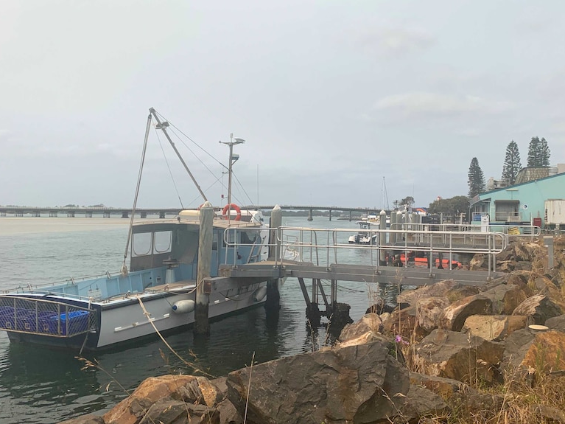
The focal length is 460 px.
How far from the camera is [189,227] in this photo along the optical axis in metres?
17.6

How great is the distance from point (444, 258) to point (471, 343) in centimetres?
2285

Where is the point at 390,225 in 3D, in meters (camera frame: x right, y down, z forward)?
(5.91, 0.73, 24.91)

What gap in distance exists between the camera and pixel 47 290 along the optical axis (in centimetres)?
1481

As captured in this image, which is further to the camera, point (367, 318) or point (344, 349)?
point (367, 318)

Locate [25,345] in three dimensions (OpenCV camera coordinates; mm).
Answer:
(-7658, 3978, 13924)

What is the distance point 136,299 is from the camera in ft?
45.8

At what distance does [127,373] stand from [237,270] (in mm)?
4928

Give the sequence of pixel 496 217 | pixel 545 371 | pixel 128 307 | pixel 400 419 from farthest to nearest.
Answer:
pixel 496 217 > pixel 128 307 > pixel 545 371 > pixel 400 419

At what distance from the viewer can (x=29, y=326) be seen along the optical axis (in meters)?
12.7

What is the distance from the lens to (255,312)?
64.4 ft

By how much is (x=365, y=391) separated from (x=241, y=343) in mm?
11487

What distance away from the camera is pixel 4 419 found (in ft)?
31.7

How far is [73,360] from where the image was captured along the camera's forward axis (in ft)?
42.3

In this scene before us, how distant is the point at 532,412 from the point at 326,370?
1770mm

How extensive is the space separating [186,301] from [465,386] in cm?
1203

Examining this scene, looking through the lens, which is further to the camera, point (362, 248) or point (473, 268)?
point (473, 268)

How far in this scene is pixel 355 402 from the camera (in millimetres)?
4010

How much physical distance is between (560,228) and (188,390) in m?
42.8

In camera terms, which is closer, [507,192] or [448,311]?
[448,311]

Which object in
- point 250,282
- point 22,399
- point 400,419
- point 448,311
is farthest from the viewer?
point 250,282

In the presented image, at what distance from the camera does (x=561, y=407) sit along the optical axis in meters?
4.12

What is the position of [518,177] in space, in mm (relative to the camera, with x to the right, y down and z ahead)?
(33078, -4826, 63406)
